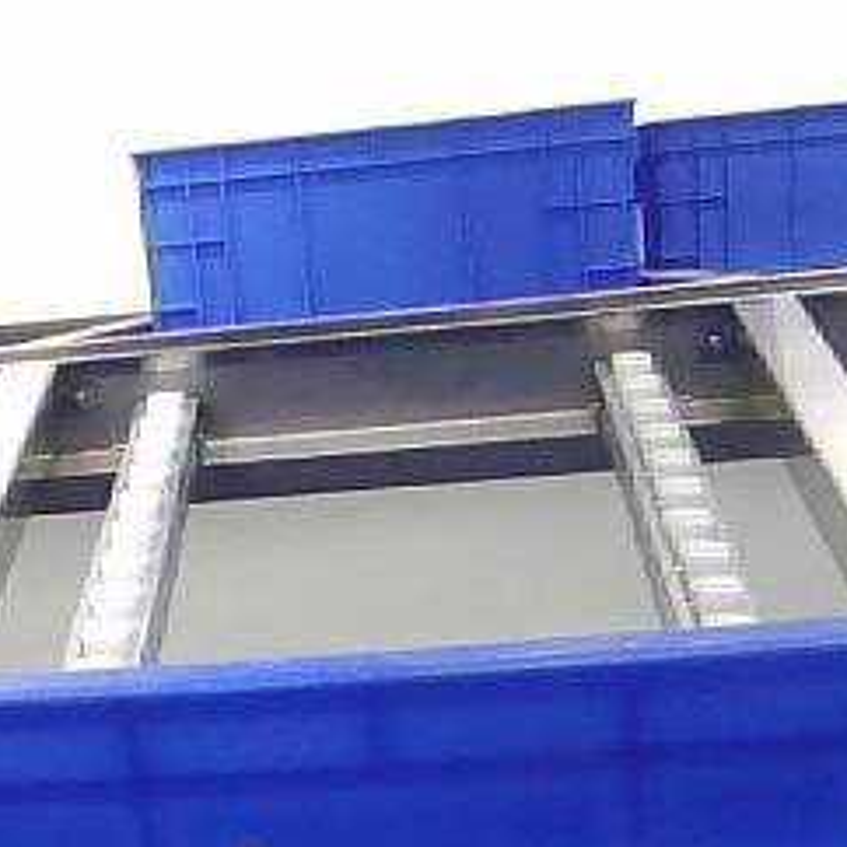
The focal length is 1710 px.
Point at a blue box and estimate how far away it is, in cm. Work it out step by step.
Location: (477, 208)
Edge pixels: (149, 241), (633, 193)
Size in the image = sqrt((633 - 149)^2 + (241 - 193)^2) = 486 px
True size: about 39.6 cm
Distance = focal length * true size / size in the image = 1710 * 39.6 / 486 = 139.3 cm
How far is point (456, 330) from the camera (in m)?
1.08
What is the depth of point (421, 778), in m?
0.47
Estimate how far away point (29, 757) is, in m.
0.48
